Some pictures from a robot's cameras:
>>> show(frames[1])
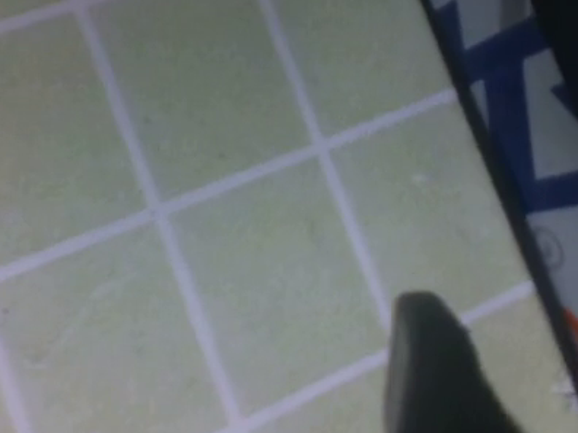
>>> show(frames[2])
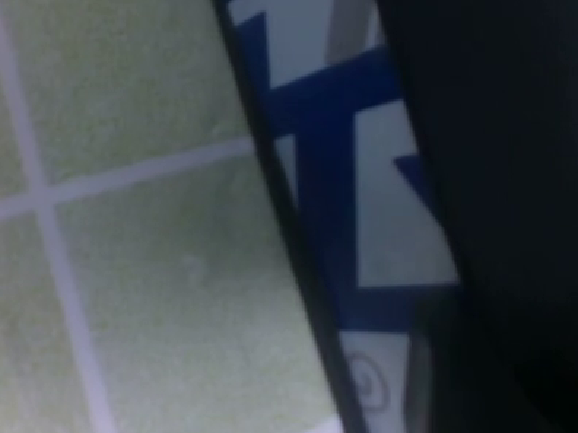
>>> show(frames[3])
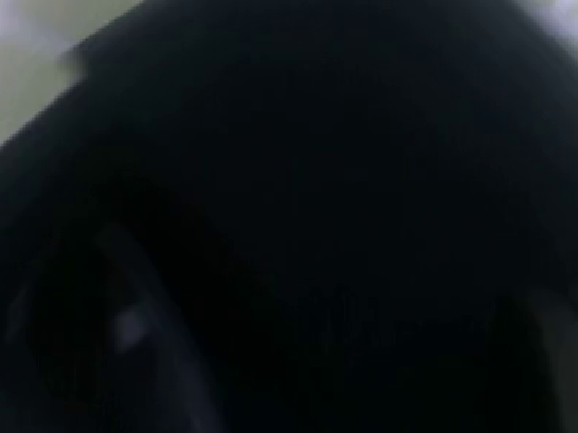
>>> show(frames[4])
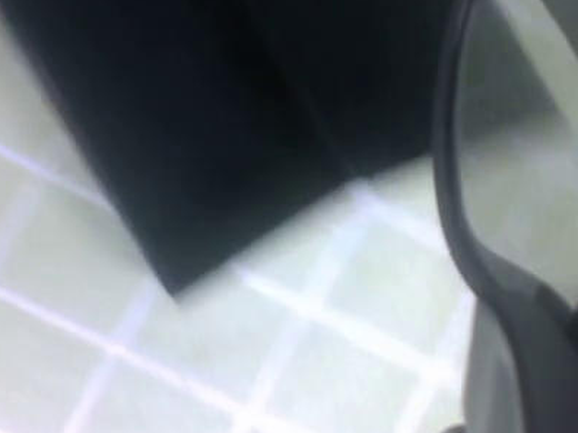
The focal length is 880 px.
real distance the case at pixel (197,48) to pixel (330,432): 13 cm
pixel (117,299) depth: 28 cm
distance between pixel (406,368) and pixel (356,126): 8 cm
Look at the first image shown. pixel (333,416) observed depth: 20 cm
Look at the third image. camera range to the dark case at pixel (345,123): 16 cm
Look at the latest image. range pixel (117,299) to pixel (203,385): 4 cm
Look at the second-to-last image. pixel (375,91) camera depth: 16 cm
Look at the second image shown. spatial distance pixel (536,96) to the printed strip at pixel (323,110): 3 cm
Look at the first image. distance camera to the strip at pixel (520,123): 20 cm
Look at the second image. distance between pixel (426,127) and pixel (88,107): 5 cm
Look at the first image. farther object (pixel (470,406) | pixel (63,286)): pixel (63,286)
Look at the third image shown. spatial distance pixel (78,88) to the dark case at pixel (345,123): 5 cm
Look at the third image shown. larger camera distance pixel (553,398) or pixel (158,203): pixel (158,203)
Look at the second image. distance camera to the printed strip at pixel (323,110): 13 cm
